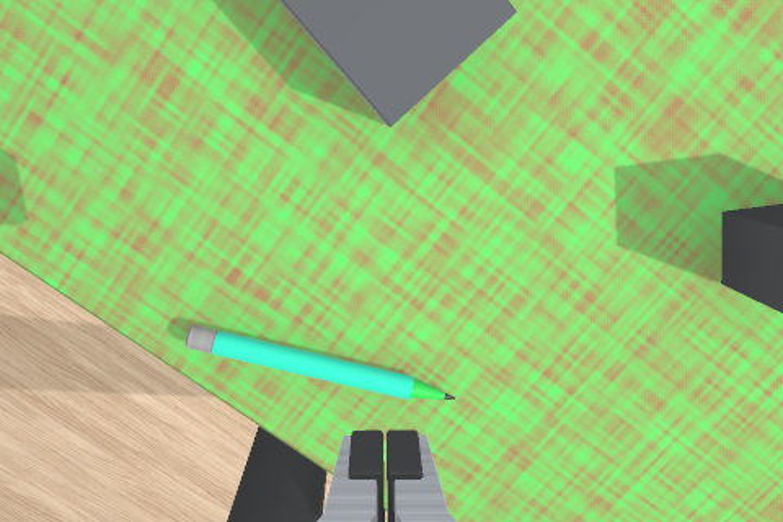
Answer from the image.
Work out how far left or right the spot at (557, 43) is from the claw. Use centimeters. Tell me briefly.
Just about 6.3 cm to the right.
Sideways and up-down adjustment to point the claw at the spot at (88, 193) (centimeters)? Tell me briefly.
11.4 cm to the left and 3.9 cm up, roughly.
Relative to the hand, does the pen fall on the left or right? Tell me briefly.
left
